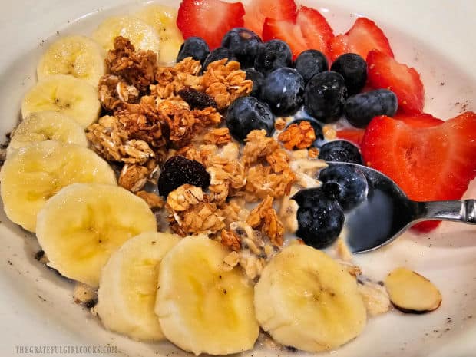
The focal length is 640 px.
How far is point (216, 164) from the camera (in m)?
0.176
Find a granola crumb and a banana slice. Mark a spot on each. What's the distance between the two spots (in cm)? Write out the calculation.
Granola crumb: at (132, 64), depth ≈ 19.3 cm
Banana slice: at (90, 228), depth ≈ 15.9 cm
Offset in the image plane ≈ 4.7 cm
Depth offset = 19.3 − 15.9 = 3.4 cm
Straight-line distance = √(offset in the image plane² + depth offset²) = √(4.7² + 3.4²) = 5.8 cm
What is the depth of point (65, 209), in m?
0.156
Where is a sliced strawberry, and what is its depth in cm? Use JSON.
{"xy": [301, 31], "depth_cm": 21.7}
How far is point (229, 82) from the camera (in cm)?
19.3
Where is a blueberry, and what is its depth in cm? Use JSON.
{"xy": [318, 217], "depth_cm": 16.7}
